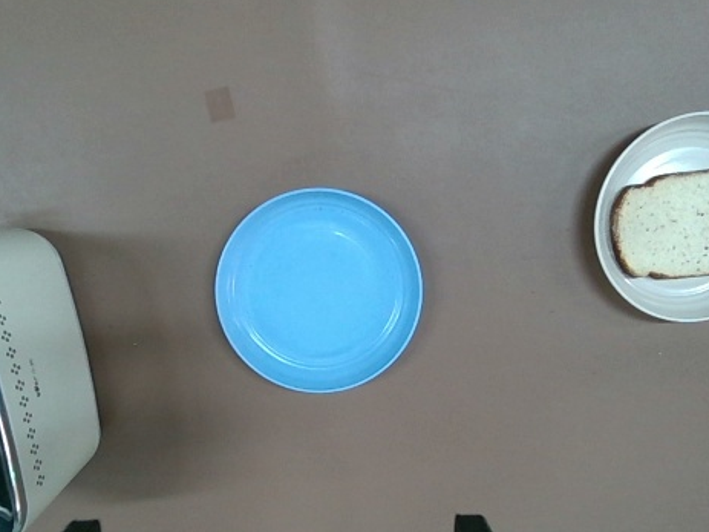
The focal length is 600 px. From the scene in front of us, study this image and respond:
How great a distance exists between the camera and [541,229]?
602 mm

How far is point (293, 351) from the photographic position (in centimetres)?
59.0

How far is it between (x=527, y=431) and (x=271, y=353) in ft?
0.920

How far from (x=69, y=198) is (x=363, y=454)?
0.394 meters

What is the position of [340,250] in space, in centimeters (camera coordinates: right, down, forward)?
(-1.4, -1.4, 58.2)

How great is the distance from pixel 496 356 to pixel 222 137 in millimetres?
350

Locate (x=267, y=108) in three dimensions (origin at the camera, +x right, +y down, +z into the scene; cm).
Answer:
(-8.4, -15.0, 57.3)

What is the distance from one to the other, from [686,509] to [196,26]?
70.8 cm

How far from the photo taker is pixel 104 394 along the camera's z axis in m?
0.591

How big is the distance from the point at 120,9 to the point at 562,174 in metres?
0.449

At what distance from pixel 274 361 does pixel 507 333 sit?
0.780 feet

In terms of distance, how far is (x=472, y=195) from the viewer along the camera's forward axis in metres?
0.594

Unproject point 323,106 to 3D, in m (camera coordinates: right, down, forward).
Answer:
(-0.030, -0.151, 0.576)

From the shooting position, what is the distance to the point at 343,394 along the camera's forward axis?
607 mm

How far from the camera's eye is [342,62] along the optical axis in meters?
0.573

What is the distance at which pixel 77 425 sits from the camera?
523 mm

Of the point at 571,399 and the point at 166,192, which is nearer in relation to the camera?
the point at 166,192

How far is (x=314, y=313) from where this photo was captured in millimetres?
588

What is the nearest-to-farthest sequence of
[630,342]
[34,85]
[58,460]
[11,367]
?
1. [11,367]
2. [58,460]
3. [34,85]
4. [630,342]

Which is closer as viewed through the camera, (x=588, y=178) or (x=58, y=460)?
(x=58, y=460)

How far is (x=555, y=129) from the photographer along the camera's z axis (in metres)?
0.592

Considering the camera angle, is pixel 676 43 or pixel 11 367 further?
pixel 676 43

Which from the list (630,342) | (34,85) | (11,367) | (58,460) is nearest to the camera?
(11,367)
